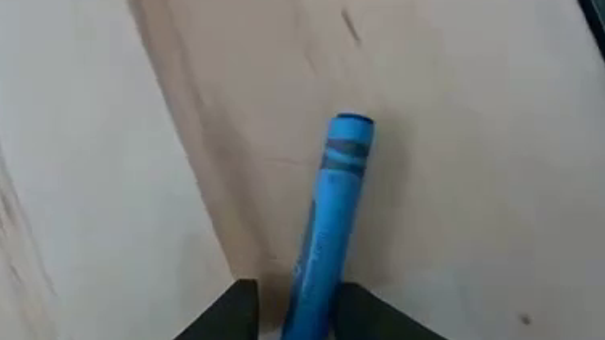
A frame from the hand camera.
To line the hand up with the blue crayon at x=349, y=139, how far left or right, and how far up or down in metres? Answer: right by 0.006 and up by 0.038
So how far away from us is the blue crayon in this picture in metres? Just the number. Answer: 0.089
